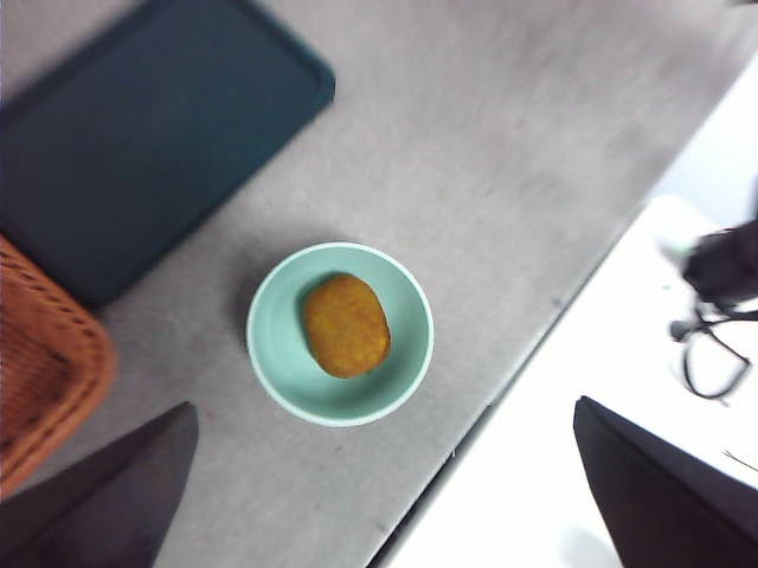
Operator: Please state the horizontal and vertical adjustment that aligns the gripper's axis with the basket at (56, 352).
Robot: 8.4 inches left, 3.6 inches down
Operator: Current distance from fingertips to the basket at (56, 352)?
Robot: ~12.1 inches
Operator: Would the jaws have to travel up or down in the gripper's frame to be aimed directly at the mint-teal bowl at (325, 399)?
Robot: down
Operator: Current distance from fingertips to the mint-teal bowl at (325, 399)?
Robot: ~9.8 inches
